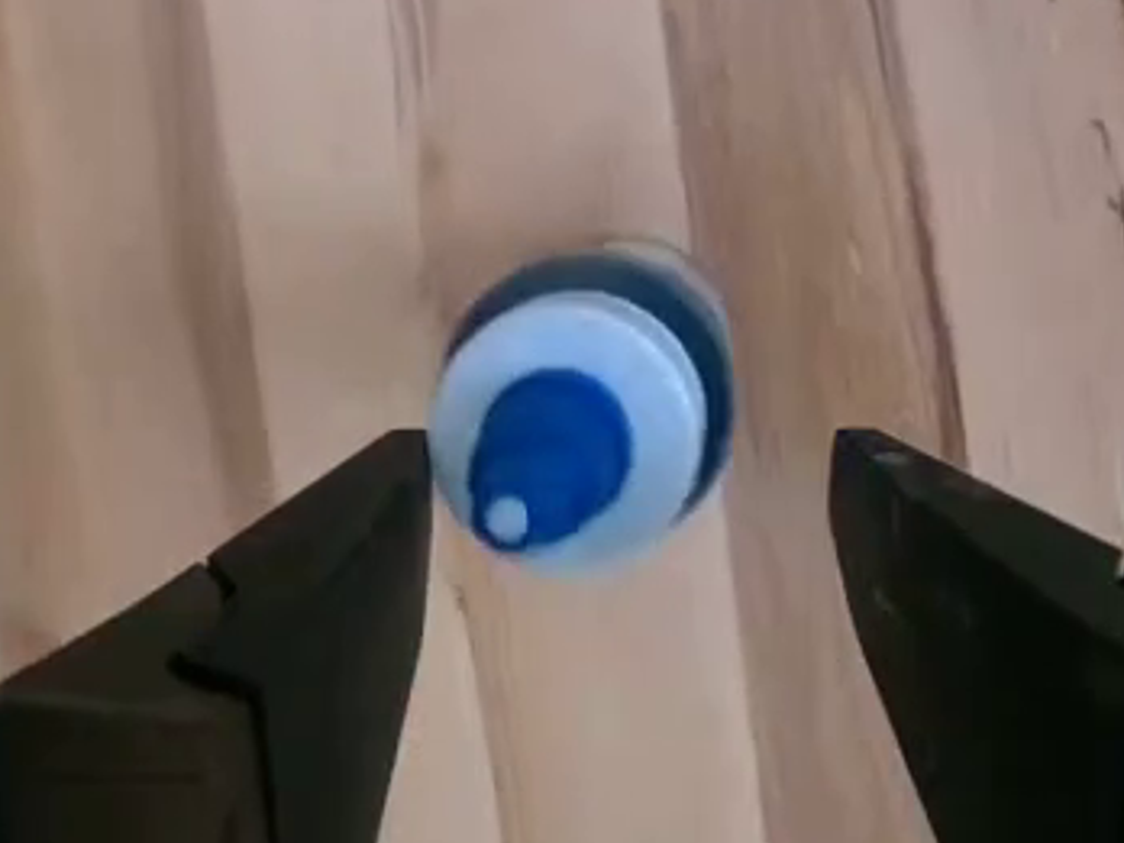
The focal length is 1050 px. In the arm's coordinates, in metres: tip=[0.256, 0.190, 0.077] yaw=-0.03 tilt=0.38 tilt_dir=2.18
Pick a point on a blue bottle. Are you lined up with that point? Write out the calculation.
Blue bottle: pixel (579, 405)
Spot straight below the gripper: (635, 468)
Error right in the picture ≈ -0.002 m
Error up in the picture ≈ 0.010 m
Picture right, in the arm's axes = (cos(yaw), sin(yaw)) = (cos(-0.03), sin(-0.03)) = (1.000, -0.030)
Picture up, in the arm's axes = (-sin(yaw), cos(yaw)) = (0.030, 1.000)
Move = error right × picture right + error up × picture up = -0.002 × (1.000, -0.030) + 0.010 × (0.030, 1.000) = (-0.002, 0.010) m
New position = tip + move = (0.256, 0.190) + (-0.002, 0.010) = (0.254, 0.200) m
Length of the move = √((-0.002)² + 0.010²) = 0.010 m
Lined up (within 0.02 m)? 0.010 < 0.02, so yes
